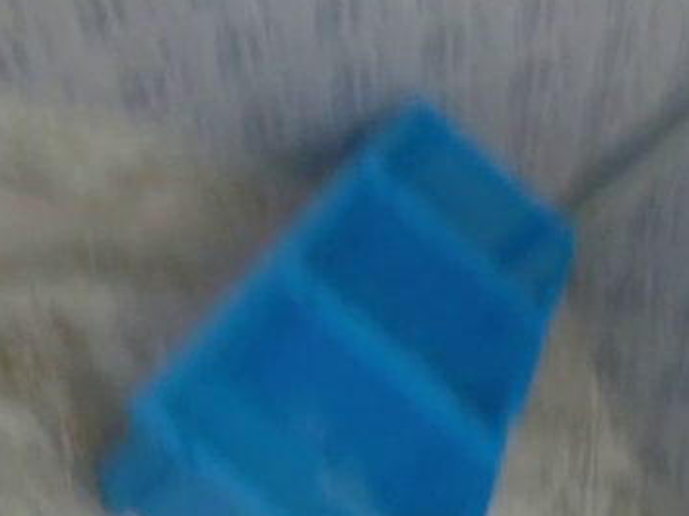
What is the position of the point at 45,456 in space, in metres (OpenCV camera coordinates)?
(-0.179, 0.119, 0.445)

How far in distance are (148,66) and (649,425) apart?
64.0 cm

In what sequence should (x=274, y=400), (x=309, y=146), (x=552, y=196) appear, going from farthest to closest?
(x=552, y=196), (x=309, y=146), (x=274, y=400)

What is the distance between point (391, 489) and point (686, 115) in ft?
1.780

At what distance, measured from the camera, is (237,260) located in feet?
2.065

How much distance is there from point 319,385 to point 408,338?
15.2 cm

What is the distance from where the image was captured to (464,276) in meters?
0.613

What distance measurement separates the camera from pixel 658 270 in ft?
2.811

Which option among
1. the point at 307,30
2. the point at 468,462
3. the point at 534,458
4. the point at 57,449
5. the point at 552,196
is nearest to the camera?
the point at 57,449

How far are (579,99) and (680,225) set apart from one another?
181 mm

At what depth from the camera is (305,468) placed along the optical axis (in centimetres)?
54.4

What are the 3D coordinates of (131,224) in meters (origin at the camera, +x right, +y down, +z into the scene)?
(-0.167, -0.027, 0.588)

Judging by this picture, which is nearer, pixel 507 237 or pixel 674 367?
pixel 507 237

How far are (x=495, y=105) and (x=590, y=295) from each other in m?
0.287

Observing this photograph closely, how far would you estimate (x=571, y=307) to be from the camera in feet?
2.872

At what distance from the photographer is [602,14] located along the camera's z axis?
710mm

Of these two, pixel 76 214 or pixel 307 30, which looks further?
pixel 307 30

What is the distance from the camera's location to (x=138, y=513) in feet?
1.460

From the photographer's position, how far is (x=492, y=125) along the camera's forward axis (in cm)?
80.1

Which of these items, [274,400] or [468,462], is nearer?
[468,462]

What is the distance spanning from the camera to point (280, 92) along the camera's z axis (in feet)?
2.210

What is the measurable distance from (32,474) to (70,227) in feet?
0.627

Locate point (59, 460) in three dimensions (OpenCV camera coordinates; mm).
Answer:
(-172, 122, 449)
